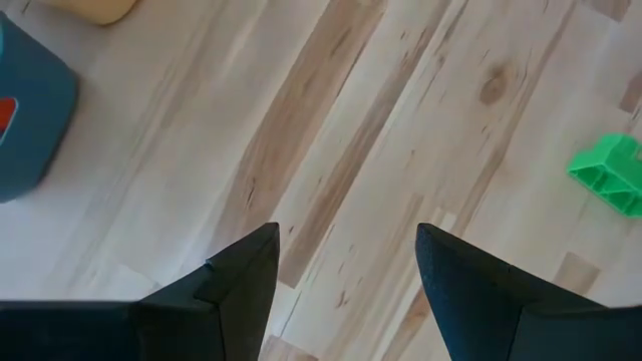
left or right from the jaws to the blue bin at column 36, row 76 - left
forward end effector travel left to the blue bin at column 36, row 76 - 12.5 cm
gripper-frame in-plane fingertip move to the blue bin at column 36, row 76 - left 19.9 cm, up 4.9 cm
